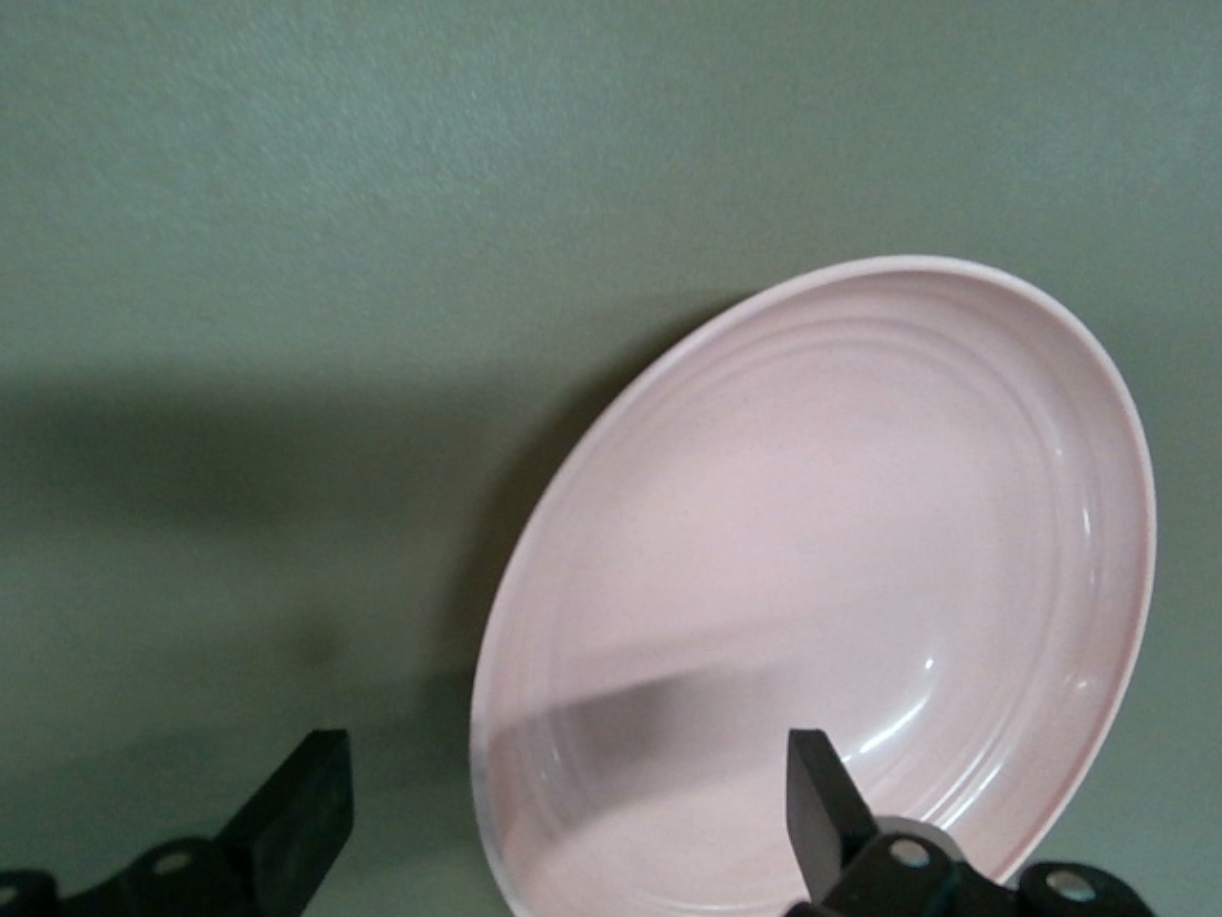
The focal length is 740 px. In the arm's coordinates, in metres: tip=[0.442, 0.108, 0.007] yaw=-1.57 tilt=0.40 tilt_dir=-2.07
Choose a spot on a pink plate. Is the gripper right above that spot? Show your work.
Pink plate: pixel (860, 516)
Spot straight below the gripper: (562, 729)
Error right in the image ≈ 0.087 m
Error up in the image ≈ 0.037 m
Image right, in the arm's axes = (cos(yaw), sin(yaw)) = (cos(-1.57), sin(-1.57)) = (0.001, -1.000)
Image up, in the arm's axes = (-sin(yaw), cos(yaw)) = (1.000, 0.001)
Move = error right × image right + error up × image up = 0.087 × (0.001, -1.000) + 0.037 × (1.000, 0.001) = (0.037, -0.087) m
New position = tip + move = (0.442, 0.108) + (0.037, -0.087) = (0.479, 0.021) m
Length of the move = √(0.037² + (-0.087)²) = 0.095 m
Lined up (within 0.02 m)? 0.095 ≥ 0.02, so no
